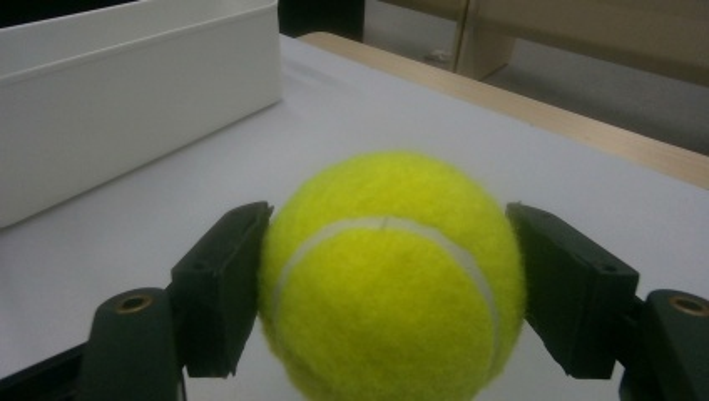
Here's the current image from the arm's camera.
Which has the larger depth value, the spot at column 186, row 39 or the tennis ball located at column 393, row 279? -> the spot at column 186, row 39
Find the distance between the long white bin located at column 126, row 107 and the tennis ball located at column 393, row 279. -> 28.0 cm
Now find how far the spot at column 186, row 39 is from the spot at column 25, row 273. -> 19.0 cm
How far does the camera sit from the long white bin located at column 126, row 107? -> 26.3 cm
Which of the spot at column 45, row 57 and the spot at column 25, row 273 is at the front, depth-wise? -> the spot at column 25, row 273
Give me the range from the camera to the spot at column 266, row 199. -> 27.0 cm
